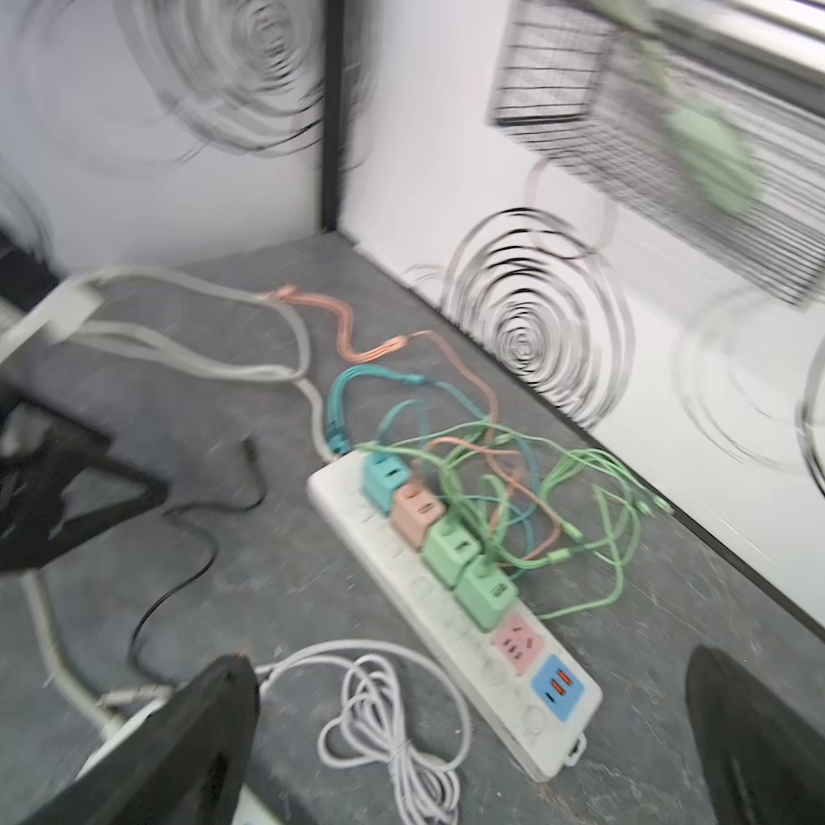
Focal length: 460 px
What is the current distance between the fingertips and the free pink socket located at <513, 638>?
318 millimeters.
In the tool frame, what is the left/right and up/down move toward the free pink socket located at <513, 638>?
Right by 39 millimeters / down by 244 millimeters.
